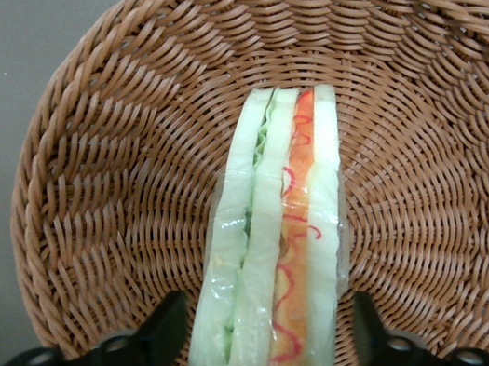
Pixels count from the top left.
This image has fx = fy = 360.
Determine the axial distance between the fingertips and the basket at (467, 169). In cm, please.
6.6 cm
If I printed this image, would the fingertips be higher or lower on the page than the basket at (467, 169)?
lower
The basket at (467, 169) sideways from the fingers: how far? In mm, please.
right: 115 mm
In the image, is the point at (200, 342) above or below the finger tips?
below
